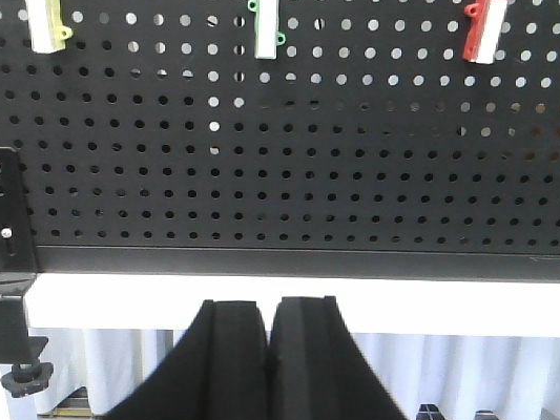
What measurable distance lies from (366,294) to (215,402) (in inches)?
11.74

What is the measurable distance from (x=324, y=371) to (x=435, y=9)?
274 millimetres

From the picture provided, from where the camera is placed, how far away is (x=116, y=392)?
129.6 centimetres

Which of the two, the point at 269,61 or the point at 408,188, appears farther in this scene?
the point at 408,188

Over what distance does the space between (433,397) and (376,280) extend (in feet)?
2.911

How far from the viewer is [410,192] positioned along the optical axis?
349 mm

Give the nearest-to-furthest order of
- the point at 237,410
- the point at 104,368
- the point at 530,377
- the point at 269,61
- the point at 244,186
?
the point at 237,410 → the point at 269,61 → the point at 244,186 → the point at 530,377 → the point at 104,368

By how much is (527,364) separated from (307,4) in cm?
98.7

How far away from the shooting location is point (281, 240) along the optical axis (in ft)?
1.186

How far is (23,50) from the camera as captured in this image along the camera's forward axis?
1.005 ft

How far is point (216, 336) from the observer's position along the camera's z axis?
0.321 feet

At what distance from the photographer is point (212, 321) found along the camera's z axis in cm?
10.2

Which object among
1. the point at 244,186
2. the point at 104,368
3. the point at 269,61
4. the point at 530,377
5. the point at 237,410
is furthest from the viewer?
the point at 104,368

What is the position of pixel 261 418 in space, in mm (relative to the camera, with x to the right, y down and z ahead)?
(-3, 31, 77)

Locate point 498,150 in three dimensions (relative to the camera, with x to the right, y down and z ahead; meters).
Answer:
(0.141, -0.038, 0.340)

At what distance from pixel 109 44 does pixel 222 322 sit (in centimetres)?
25.4

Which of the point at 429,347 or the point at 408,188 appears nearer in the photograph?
the point at 408,188

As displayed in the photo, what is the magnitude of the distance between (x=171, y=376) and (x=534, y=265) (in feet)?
1.157

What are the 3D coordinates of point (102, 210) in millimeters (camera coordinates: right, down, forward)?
(-120, 0, 350)

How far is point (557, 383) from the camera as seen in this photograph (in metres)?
1.212

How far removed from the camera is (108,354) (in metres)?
1.262

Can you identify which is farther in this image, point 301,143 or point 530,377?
point 530,377

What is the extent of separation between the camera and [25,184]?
340 millimetres
